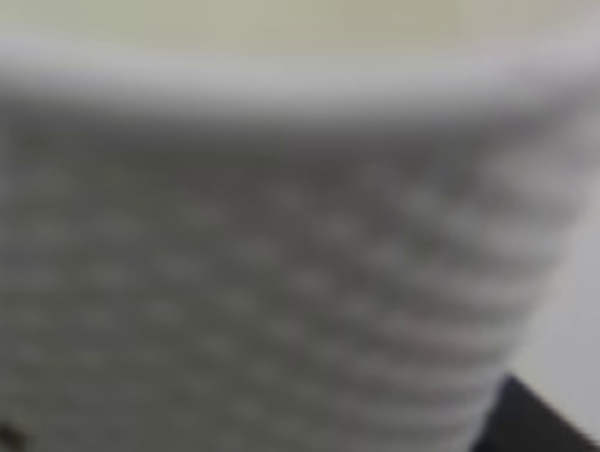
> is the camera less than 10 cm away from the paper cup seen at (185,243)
Yes
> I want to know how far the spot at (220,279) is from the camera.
Seen from the camera, the spot at (220,279) lies at a depth of 6.3 cm.
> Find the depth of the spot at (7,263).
The range from the camera to the spot at (7,263) is 6.3 cm.
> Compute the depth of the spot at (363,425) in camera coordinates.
The spot at (363,425) has a depth from the camera of 8.1 cm.
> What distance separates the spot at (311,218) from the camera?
Relative to the camera, the spot at (311,218) sits at a depth of 6.2 cm.
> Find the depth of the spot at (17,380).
The distance between the camera and the spot at (17,380) comes out to 7.1 cm.
